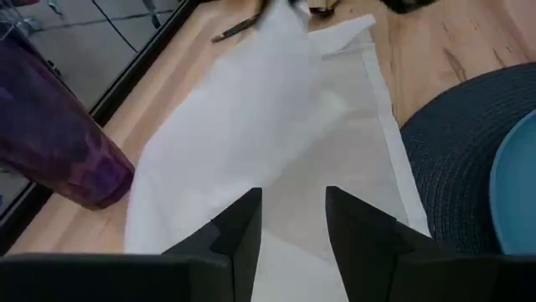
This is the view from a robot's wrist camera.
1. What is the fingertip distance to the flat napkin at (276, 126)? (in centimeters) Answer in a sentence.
It measures 18.5 centimeters.
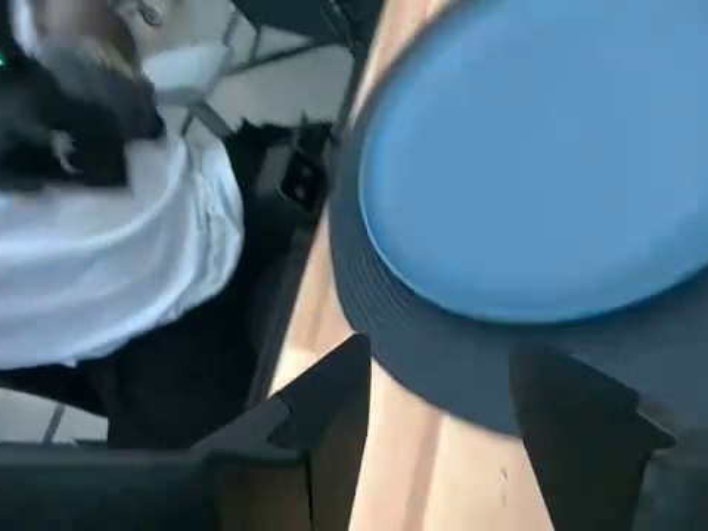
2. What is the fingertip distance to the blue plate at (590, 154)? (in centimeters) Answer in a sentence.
It measures 22.5 centimeters.
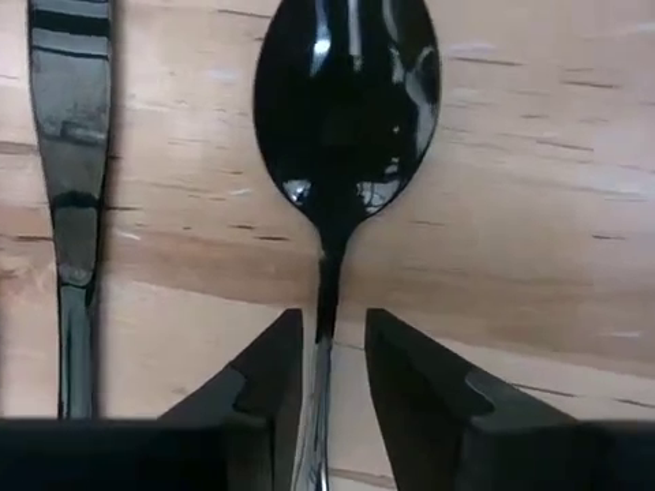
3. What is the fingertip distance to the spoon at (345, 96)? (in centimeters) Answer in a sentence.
It measures 5.4 centimeters.
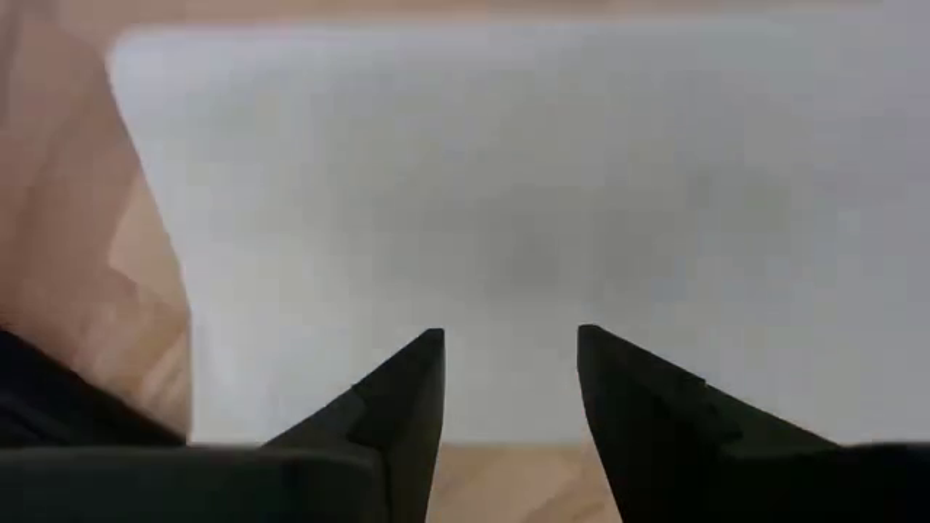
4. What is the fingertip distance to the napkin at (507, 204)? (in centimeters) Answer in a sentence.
It measures 4.4 centimeters.
